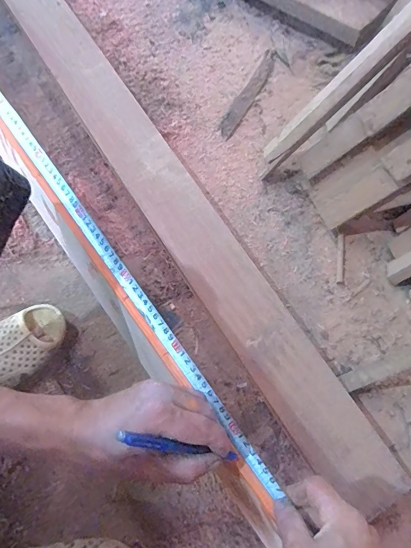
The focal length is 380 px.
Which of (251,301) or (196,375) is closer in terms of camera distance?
(196,375)

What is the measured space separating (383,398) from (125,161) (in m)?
0.568

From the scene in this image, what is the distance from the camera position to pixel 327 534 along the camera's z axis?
28.0 cm

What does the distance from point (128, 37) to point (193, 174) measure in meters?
0.347

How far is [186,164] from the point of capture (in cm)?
72.7

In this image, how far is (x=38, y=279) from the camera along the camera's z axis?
2.134ft

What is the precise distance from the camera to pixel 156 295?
24.90 inches

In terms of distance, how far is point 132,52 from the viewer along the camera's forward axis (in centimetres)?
81.5

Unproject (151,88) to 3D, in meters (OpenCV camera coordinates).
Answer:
(-0.103, -0.359, 0.782)

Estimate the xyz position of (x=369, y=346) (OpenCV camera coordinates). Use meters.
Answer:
(0.262, 0.116, 0.597)

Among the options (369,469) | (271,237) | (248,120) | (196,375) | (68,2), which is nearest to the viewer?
(196,375)

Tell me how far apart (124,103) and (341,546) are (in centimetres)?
72.1

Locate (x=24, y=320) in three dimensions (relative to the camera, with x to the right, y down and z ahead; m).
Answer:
(-0.279, 0.073, 0.597)

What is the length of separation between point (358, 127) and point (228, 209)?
0.240m

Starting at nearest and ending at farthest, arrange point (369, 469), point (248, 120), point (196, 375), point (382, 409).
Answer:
1. point (196, 375)
2. point (369, 469)
3. point (382, 409)
4. point (248, 120)

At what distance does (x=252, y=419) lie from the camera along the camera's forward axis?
570 mm

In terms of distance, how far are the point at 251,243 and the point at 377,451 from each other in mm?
371

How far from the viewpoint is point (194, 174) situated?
72.0 cm

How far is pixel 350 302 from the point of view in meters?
0.626

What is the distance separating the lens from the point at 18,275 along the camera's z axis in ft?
2.132

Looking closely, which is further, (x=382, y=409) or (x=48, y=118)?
(x=48, y=118)

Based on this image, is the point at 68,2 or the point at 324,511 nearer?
the point at 324,511

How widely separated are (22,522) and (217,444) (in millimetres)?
386
